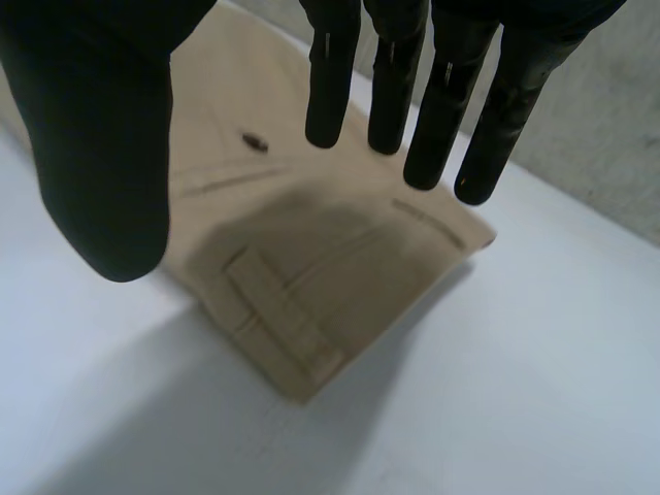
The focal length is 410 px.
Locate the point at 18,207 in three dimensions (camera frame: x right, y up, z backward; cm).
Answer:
(-14.1, 1.7, -18.3)

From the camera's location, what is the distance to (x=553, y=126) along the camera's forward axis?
0.558 meters

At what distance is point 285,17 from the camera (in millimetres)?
683

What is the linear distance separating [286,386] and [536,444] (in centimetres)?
12.1

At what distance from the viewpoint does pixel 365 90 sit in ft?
1.953

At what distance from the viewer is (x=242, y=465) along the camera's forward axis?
0.443ft

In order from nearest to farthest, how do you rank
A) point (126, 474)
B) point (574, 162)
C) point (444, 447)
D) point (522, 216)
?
point (126, 474), point (444, 447), point (522, 216), point (574, 162)

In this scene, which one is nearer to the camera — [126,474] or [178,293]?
[126,474]

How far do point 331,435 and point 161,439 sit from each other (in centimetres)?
6.1

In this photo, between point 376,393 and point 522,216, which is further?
point 522,216

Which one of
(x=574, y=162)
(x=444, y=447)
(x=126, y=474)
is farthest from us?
(x=574, y=162)

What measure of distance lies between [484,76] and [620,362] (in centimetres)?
44.4

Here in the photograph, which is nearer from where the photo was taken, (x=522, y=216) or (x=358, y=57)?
(x=522, y=216)

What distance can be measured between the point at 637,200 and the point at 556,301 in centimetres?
37.3

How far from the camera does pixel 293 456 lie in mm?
143

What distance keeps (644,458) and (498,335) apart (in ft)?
0.292

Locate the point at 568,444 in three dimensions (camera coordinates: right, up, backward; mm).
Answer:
(116, -97, -193)

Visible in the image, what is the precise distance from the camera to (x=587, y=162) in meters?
0.555

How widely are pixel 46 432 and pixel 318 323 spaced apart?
0.364 feet

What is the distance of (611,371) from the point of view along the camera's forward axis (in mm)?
251

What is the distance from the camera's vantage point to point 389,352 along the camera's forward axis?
0.196 m

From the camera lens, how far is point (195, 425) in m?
0.140

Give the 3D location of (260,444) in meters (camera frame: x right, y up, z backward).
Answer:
(-0.023, -0.071, -0.142)
